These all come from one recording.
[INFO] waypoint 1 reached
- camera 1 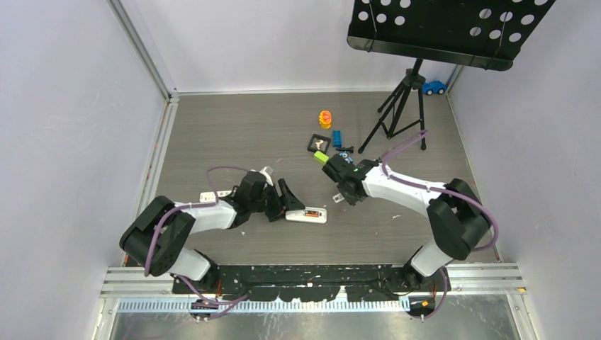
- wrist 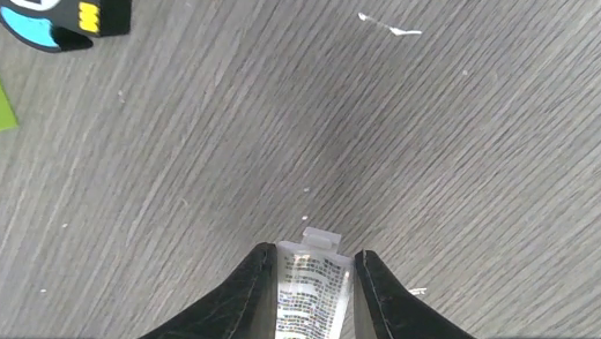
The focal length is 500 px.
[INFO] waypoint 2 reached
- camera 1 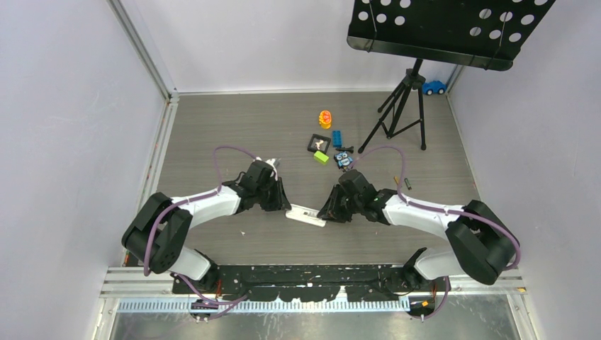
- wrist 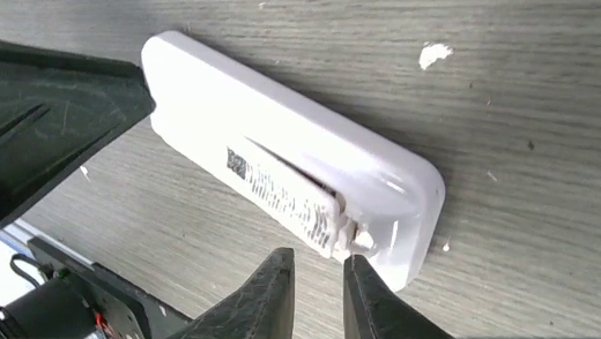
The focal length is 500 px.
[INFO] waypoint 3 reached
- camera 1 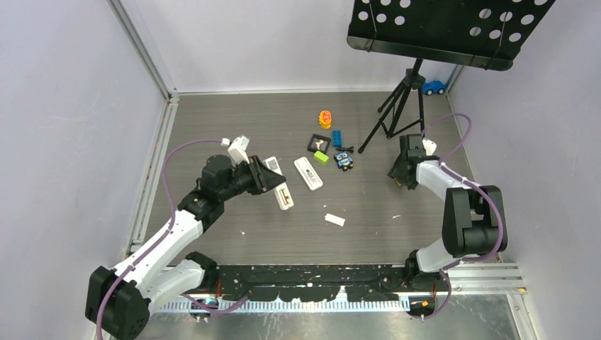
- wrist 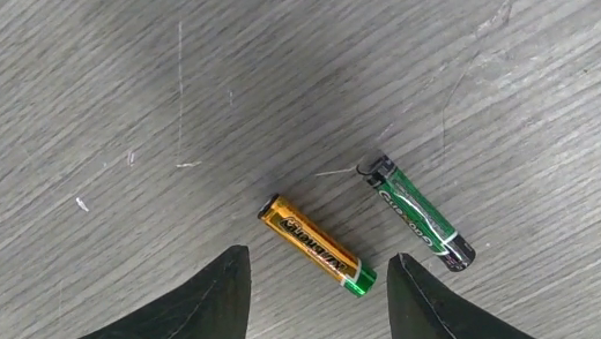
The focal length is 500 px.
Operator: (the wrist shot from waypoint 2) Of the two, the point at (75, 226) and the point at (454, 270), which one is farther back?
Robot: The point at (75, 226), I'd say.
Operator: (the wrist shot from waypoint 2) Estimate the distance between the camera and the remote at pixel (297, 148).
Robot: The depth is 157 mm.
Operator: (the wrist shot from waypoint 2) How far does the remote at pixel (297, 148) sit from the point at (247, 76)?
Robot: About 37 mm, straight-line.
